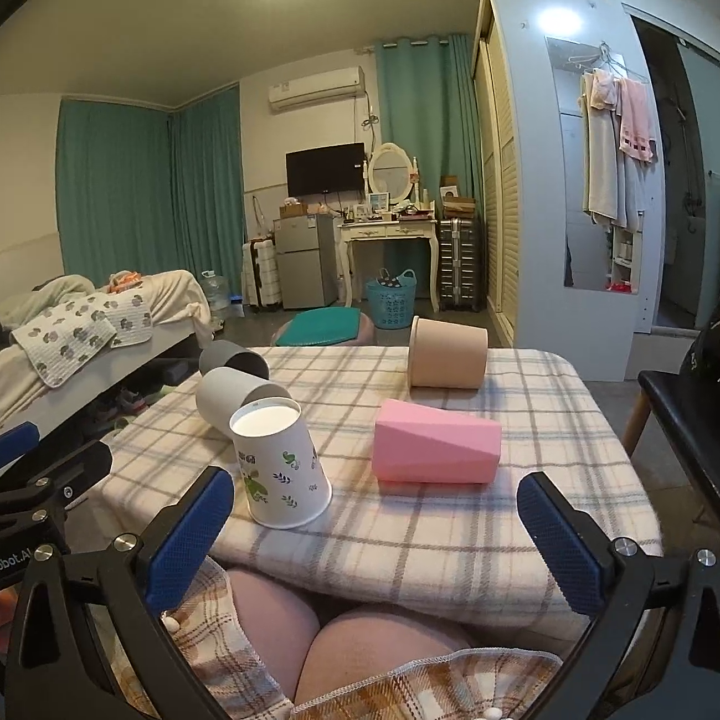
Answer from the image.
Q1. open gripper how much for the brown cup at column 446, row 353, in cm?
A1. 8.9

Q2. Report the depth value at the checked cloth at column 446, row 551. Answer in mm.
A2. 206

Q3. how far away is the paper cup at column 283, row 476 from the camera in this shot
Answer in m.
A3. 0.221

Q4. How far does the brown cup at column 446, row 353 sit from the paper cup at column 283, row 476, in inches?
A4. 9.0

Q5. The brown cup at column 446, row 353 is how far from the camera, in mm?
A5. 375

